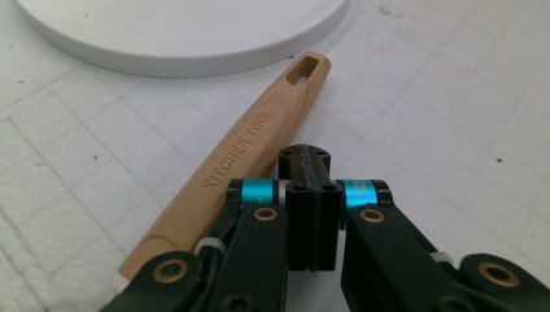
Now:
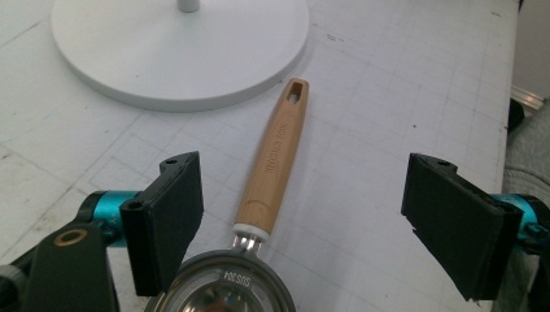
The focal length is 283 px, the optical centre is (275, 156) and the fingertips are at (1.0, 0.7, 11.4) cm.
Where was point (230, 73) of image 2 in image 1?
[215, 30]
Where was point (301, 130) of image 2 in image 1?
[298, 130]
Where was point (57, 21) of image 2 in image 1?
out of view
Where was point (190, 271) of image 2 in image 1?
out of view
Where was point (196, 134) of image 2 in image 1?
[141, 109]
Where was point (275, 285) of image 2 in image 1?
out of view
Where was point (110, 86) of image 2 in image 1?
[47, 24]
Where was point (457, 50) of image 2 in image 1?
out of view
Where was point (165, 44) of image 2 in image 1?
out of view
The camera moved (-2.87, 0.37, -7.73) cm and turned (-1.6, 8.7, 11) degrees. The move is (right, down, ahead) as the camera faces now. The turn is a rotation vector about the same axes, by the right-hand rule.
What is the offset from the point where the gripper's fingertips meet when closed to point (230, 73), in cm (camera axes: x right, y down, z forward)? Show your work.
In image 1: (215, 30)
Lens distortion: small
With the camera's turn undone = (215, 30) rotated by (1.6, -8.7, -11) degrees = (142, 33)
Parallax in x = 142 - 230 = -88 px
Pixels from centre = 142 - 275 = -133 px
Depth = (focal length * move right - pixels from centre * move ahead) / parallax = (283 * (-2.87) - (-133) * (-7.73)) / (-88) = (-812.21 - 1028.09) / (-88) = -1840.3 / (-88) = 20.9 cm
Right of the camera = (x - centre x) * depth / focal length = (230 - 275) * 20.9 / 283 = -3.3 cm
Down from the camera = (y - centre y) * depth / focal length = (73 - 156) * 20.9 / 283 = -6.1 cm
From the fingertips = (right, down, depth) - fingertips = (-3.3, -6.1, 20.9) - (1.0, 0.7, 11.4) = (-4.3, -6.8, 9.5) cm
Would the fingertips close on that exact spot? no
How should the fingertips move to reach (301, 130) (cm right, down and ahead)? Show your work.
In image 1: (298, 130)
Lens distortion: small
With the camera's turn undone = (298, 130) rotated by (1.6, -8.7, -11) degrees = (249, 122)
Parallax in x = 249 - 301 = -52 px
Pixels from centre = 249 - 275 = -26 px
Depth = (focal length * move right - pixels from centre * move ahead) / parallax = (283 * (-2.87) - (-26) * (-7.73)) / (-52) = (-812.21 - 200.98) / (-52) = -1013.19 / (-52) = 19.5 cm
Right of the camera = (x - centre x) * depth / focal length = (301 - 275) * 19.5 / 283 = 1.8 cm
Down from the camera = (y - centre y) * depth / focal length = (130 - 156) * 19.5 / 283 = -1.8 cm
From the fingertips = (right, down, depth) - fingertips = (1.8, -1.8, 19.5) - (1.0, 0.7, 11.4) = (0.8, -2.5, 8.1) cm
Would the fingertips close on that exact spot? no
